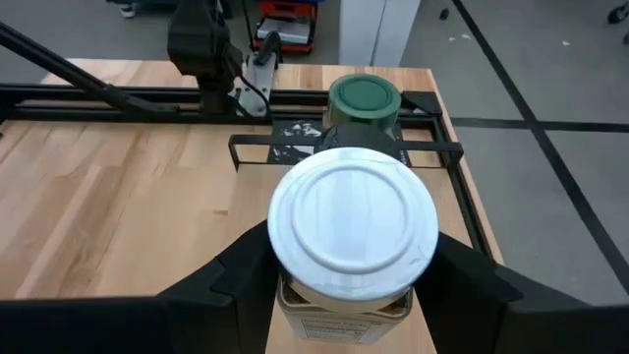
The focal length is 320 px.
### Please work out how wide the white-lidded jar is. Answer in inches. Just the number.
1.7

